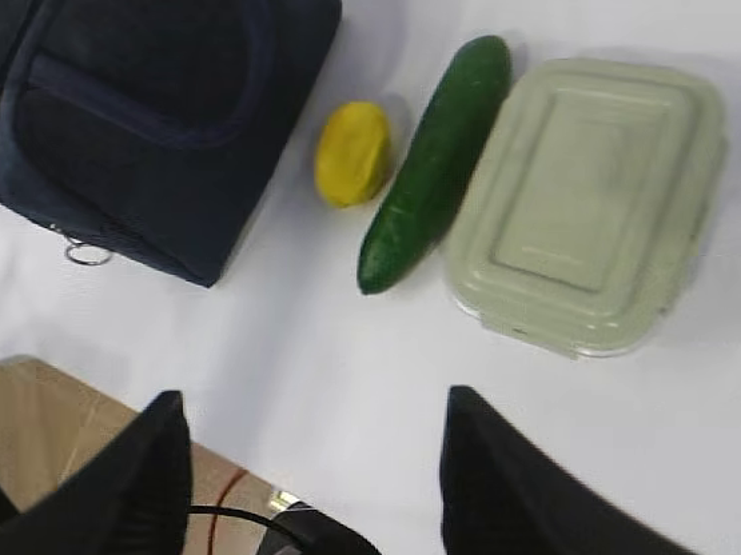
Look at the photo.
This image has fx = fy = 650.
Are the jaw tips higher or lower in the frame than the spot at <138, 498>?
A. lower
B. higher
B

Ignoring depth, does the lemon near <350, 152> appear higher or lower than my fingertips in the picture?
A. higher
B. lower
A

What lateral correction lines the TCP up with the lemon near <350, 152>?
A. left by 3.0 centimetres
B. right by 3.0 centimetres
B

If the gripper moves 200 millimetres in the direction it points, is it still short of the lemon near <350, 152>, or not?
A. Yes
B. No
A

